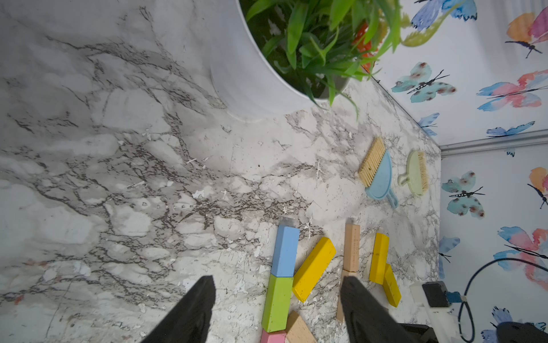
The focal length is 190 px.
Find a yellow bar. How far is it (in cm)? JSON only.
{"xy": [307, 276], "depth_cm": 27.7}
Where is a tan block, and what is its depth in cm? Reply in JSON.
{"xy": [351, 262], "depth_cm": 34.0}
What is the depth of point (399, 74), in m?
0.454
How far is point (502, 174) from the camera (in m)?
0.588
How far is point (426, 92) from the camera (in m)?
0.486
